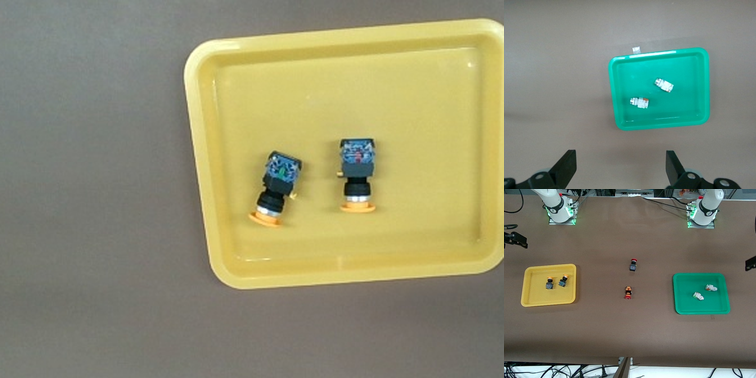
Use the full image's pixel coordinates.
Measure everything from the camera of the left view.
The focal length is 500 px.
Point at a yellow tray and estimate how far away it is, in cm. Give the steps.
Position in the image: (468, 114)
Opposite edges: (347, 30), (365, 281)
Size in the image = sqrt((365 - 347)^2 + (281 - 30)^2) = 252 px
Actual size ≈ 26.6 cm
Distance = focal length * actual size / size in the image = 500 * 26.6 / 252 = 52.8 cm
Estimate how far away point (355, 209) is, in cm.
53.8
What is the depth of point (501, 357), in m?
0.620
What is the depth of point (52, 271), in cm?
59.4
